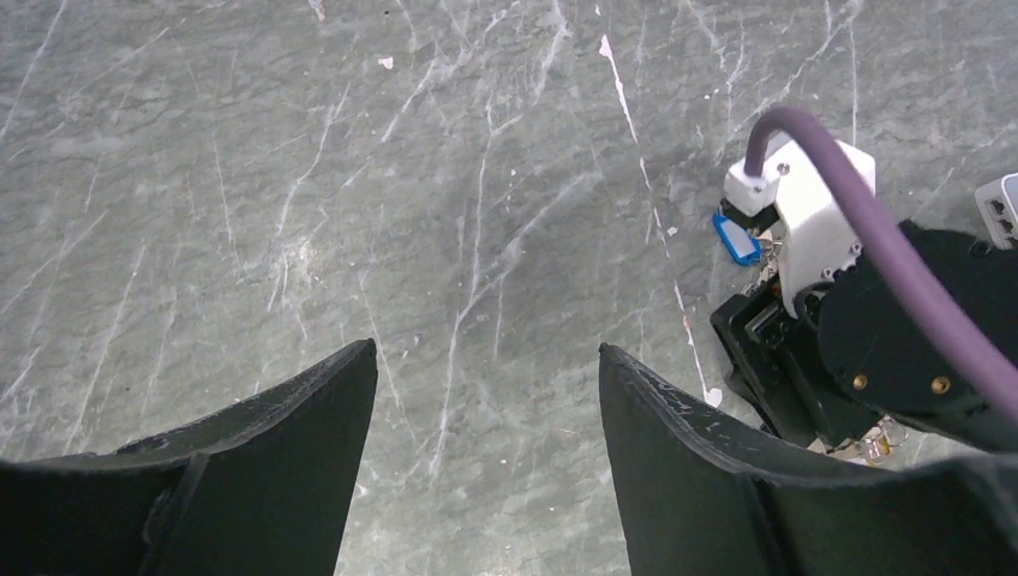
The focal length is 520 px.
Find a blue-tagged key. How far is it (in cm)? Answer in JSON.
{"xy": [747, 255], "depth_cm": 38.6}
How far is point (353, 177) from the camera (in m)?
0.39
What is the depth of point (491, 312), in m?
0.37
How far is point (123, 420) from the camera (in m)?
0.34
